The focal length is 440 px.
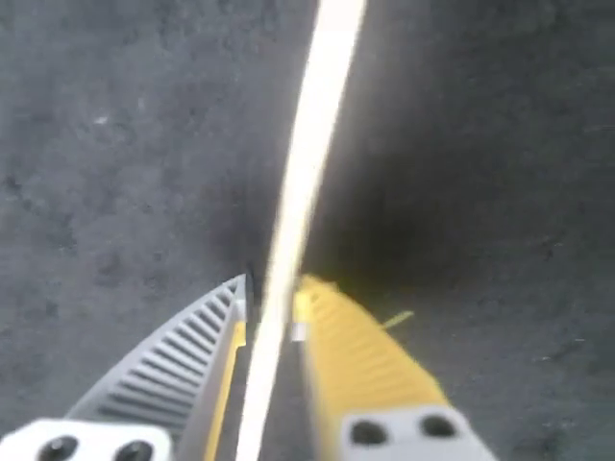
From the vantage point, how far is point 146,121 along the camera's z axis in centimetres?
9.7

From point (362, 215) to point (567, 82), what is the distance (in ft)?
0.17

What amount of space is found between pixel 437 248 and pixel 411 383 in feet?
0.13

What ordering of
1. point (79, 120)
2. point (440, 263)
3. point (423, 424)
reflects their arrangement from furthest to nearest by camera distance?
point (440, 263) > point (79, 120) > point (423, 424)

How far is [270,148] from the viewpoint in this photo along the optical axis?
101 mm

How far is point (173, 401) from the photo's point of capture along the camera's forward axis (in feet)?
0.27

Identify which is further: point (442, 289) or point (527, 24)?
point (442, 289)

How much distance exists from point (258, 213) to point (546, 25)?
75 millimetres

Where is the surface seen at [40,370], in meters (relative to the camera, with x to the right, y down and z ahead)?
(-0.075, 0.043, 0.127)

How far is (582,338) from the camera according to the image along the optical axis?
0.13 meters

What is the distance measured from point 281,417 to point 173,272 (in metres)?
0.06

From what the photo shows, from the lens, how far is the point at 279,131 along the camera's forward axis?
0.10 m

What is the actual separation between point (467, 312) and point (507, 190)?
3.7cm

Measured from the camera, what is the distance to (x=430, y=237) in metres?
0.11

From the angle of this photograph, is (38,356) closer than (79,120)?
No

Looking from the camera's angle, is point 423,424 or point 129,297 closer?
point 423,424

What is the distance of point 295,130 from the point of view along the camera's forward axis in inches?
3.91

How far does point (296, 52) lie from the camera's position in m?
0.09

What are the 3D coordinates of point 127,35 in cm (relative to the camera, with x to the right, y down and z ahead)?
(-3.4, -3.8, 8.9)

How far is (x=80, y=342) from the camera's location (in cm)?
12.4

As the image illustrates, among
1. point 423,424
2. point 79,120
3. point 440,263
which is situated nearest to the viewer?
point 423,424

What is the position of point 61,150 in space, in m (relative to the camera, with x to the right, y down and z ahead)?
(-0.053, -0.017, 0.099)
